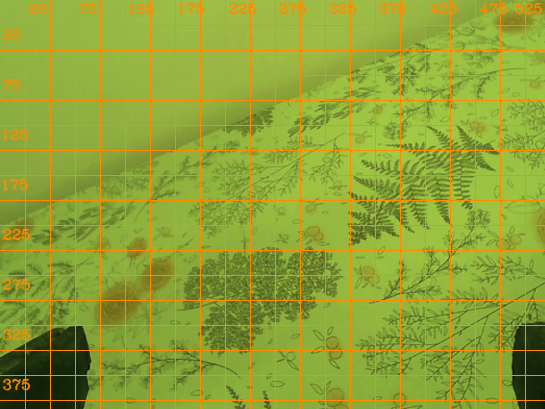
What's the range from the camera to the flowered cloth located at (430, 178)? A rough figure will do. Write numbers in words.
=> fifteen inches
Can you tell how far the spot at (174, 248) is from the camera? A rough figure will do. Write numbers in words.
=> sixteen inches
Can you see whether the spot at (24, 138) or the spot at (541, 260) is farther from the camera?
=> the spot at (24, 138)
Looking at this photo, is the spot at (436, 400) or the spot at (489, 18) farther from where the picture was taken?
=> the spot at (489, 18)
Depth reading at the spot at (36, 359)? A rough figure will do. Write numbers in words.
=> three inches
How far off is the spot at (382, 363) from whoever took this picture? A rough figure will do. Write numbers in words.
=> twelve inches
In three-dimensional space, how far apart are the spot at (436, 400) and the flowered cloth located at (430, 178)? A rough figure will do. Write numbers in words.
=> seven inches
